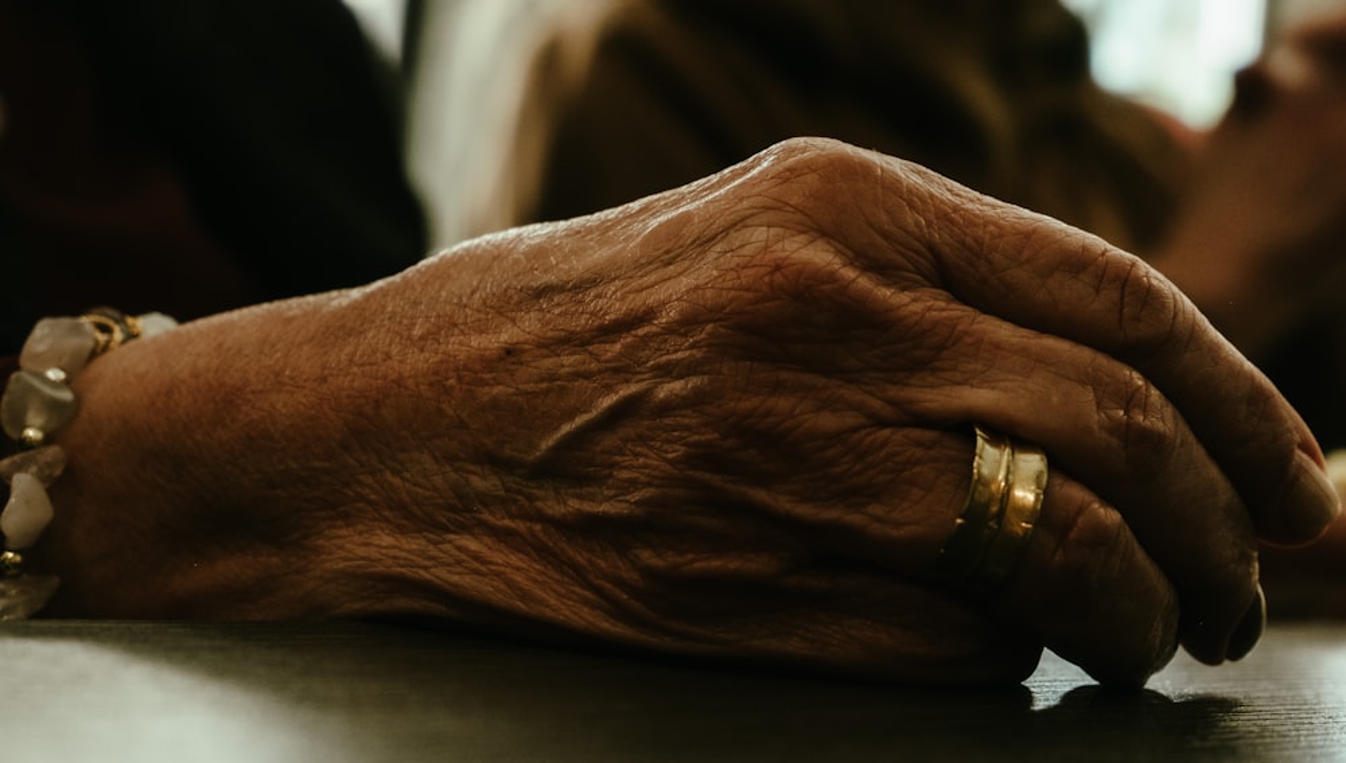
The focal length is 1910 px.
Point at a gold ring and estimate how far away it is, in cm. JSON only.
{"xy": [995, 513], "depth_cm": 25.0}
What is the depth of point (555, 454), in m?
0.269
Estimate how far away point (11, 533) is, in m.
0.301
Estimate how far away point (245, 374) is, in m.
0.297
